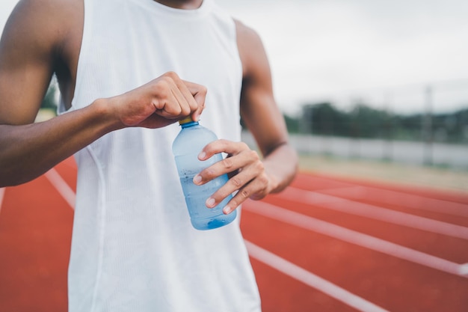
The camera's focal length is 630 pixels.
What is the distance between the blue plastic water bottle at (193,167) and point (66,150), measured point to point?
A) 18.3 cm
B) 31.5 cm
A
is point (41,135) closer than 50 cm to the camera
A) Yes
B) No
B
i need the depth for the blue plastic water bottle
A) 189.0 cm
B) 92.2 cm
B
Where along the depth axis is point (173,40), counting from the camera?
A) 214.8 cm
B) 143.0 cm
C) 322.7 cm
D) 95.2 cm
D
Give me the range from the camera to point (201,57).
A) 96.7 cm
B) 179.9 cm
A
